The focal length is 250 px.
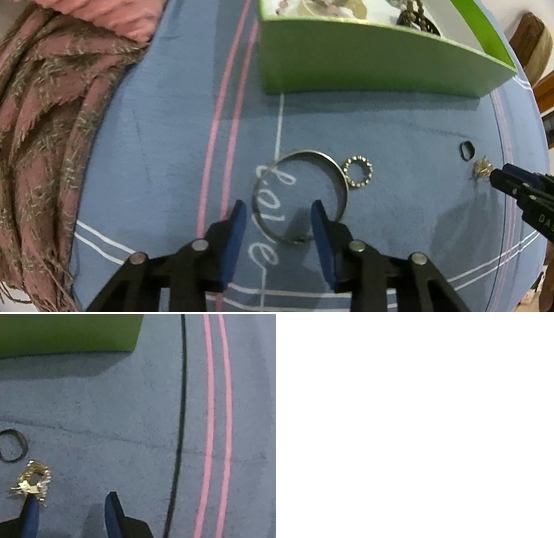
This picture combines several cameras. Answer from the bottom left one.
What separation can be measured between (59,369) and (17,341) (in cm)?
3.3

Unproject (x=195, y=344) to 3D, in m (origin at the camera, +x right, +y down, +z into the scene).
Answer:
(0.045, -0.059, 0.180)

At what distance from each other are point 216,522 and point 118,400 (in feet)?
0.323

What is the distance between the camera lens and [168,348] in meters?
0.174

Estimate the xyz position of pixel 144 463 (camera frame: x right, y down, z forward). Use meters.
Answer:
(0.004, 0.022, 0.149)

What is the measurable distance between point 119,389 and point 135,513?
0.076 meters

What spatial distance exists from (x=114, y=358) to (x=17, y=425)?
77mm

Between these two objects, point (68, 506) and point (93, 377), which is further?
point (93, 377)

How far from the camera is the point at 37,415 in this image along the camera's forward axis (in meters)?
0.145

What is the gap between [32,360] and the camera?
0.508 ft

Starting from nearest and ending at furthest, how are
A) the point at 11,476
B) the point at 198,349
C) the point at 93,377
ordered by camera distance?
the point at 11,476 < the point at 93,377 < the point at 198,349

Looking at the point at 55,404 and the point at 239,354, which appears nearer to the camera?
the point at 55,404

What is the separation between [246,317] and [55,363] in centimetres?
17.0

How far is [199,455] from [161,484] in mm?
31

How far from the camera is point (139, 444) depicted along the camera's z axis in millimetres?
152

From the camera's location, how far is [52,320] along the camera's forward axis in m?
0.124

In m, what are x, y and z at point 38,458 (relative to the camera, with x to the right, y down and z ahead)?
(-0.058, 0.019, 0.139)

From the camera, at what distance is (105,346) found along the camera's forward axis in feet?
0.517

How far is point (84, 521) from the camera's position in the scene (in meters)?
0.134

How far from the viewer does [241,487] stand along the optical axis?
0.156 meters

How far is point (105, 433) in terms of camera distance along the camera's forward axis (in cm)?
15.0

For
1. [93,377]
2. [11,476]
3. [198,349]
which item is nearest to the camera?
[11,476]

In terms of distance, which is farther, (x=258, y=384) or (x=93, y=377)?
(x=258, y=384)
